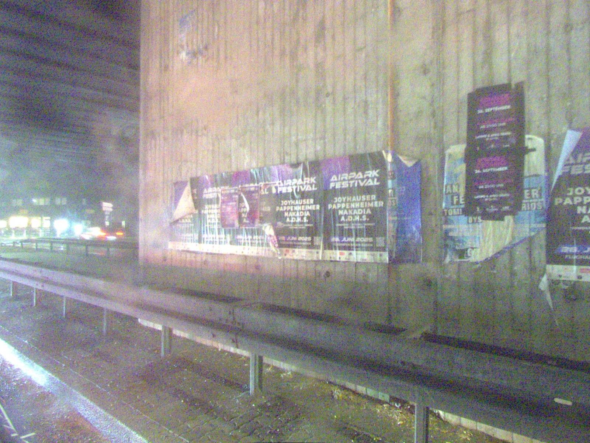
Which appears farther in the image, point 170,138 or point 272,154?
point 170,138

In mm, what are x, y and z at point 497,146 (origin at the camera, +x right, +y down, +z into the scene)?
(1257, -451, 2306)

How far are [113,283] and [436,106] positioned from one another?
331 inches

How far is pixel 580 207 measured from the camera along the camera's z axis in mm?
2061

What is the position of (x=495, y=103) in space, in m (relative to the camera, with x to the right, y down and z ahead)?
(1.26, -0.72, 2.33)

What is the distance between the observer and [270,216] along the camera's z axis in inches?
138

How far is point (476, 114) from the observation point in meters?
2.38

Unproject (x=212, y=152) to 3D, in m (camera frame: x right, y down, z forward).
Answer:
(-0.91, -0.74, 4.04)

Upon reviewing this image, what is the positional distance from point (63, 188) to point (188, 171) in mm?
62765

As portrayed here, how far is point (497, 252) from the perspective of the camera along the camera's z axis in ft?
7.58

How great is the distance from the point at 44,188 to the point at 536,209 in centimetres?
6804

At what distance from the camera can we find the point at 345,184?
2.97m

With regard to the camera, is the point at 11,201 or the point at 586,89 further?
the point at 11,201

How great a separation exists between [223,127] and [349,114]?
158 cm

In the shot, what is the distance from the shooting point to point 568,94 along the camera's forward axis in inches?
82.8

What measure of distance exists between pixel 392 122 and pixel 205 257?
2.44 meters

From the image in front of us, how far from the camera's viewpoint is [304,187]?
10.7 ft

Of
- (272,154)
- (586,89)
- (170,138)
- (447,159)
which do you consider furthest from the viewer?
(170,138)

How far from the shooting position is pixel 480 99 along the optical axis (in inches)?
92.1

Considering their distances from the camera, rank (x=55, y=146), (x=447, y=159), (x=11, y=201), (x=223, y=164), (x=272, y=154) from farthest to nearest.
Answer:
(x=11, y=201), (x=55, y=146), (x=223, y=164), (x=272, y=154), (x=447, y=159)

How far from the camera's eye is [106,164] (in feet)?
68.2

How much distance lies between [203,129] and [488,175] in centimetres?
300

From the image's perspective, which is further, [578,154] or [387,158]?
[387,158]
